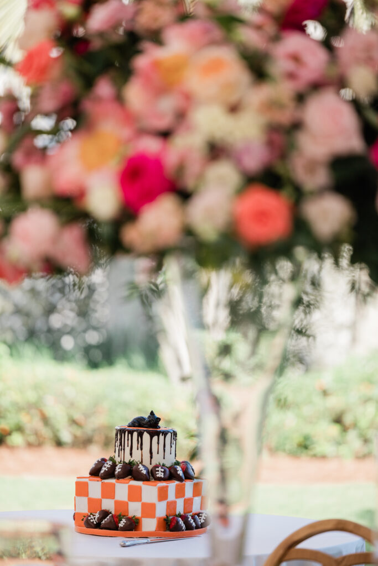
i need the depth for the coral rose near x=217, y=76
[1] 1095 mm
[2] 778 mm
[3] 1541 mm
Answer:
[1]
distance from camera to the red flower near x=262, y=215?
[1] 1087 mm
[2] 341 mm
[3] 1940 mm
[4] 609 mm
Answer:
[1]
Which is at less depth: the pink peony near x=330, y=127 or the two-tier cake?
[1] the two-tier cake
[2] the pink peony
Answer:
[2]
